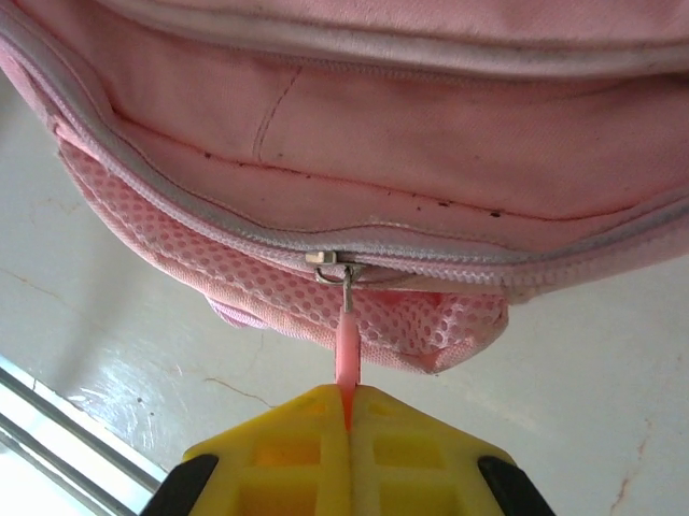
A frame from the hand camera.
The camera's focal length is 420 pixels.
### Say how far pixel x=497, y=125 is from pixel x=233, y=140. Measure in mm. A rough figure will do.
64 mm

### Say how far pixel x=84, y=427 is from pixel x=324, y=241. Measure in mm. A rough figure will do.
218 mm

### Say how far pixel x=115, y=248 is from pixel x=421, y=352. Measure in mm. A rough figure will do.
164 mm

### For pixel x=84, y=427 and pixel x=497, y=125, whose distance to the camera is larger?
pixel x=84, y=427

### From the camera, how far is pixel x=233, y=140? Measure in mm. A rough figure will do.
106 mm

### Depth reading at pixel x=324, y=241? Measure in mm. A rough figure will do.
94 mm

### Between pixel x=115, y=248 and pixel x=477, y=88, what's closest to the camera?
pixel x=477, y=88

